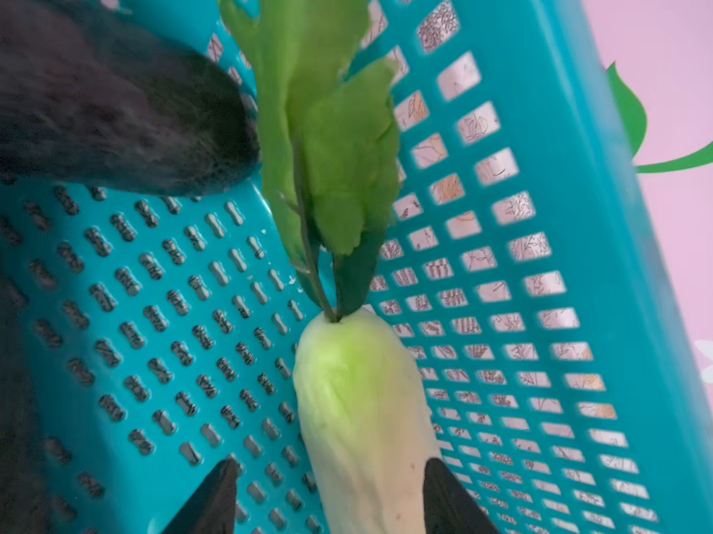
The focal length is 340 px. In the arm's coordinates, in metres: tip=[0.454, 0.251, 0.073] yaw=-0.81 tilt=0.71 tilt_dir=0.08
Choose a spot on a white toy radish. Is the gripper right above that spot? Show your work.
White toy radish: at (364, 412)
Where the gripper would land: (264, 424)
Offset right in the image ~ 0.017 m
Offset up in the image ~ 0.014 m
Image right, in the arm's axes = (cos(yaw), sin(yaw)) = (cos(-0.81), sin(-0.81)) = (0.689, -0.724)
Image up, in the arm's axes = (-sin(yaw), cos(yaw)) = (0.724, 0.689)
Move = offset right * image right + offset up * image up = 0.017 * (0.689, -0.724) + 0.014 * (0.724, 0.689) = (0.022, -0.003) m
Target = tip + move = (0.454, 0.251) + (0.022, -0.003) = (0.476, 0.248) m
Length of the move = sqrt(0.022**2 + (-0.003)**2) = 0.022 m
Lined up (within 0.02 m)? 0.022 >= 0.02, so no
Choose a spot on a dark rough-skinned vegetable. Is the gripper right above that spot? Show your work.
Dark rough-skinned vegetable: at (87, 114)
Where the gripper would land: (264, 424)
Offset right in the image ~ -0.057 m
Offset up in the image ~ 0.086 m
Image right, in the arm's axes = (cos(yaw), sin(yaw)) = (cos(-0.81), sin(-0.81)) = (0.689, -0.724)
Image up, in the arm's axes = (-sin(yaw), cos(yaw)) = (0.724, 0.689)
Move = offset right * image right + offset up * image up = -0.057 * (0.689, -0.724) + 0.086 * (0.724, 0.689) = (0.023, 0.101) m
Target = tip + move = (0.454, 0.251) + (0.023, 0.101) = (0.477, 0.352) m
Length of the move = sqrt(0.023**2 + 0.101**2) = 0.104 m
Lined up (within 0.02 m)? 0.104 >= 0.02, so no
